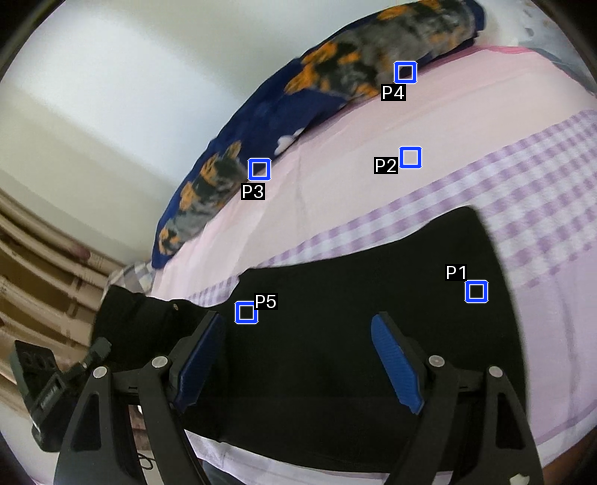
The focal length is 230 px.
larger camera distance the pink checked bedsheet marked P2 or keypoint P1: The pink checked bedsheet marked P2
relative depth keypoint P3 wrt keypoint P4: 17.3 centimetres
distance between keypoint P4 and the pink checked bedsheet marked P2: 22.1 centimetres
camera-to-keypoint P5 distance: 27.7 centimetres
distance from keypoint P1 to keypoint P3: 43.5 centimetres
